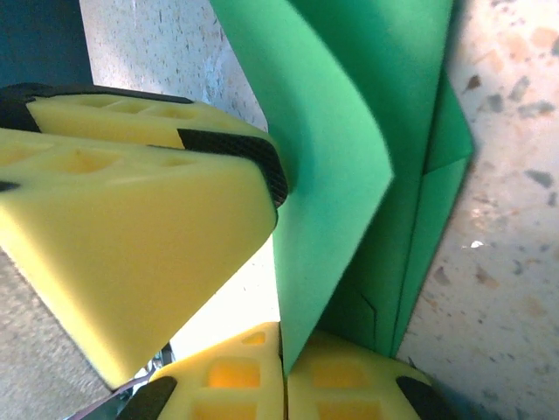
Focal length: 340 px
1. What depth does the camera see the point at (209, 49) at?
~11.9 cm
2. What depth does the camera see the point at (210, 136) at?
~7.3 cm
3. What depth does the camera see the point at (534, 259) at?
~4.4 cm
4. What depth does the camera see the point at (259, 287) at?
~12.3 cm
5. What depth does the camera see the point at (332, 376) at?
~6.6 cm
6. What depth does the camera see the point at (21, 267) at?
~4.3 cm
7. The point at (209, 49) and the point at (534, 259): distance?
~11.4 cm
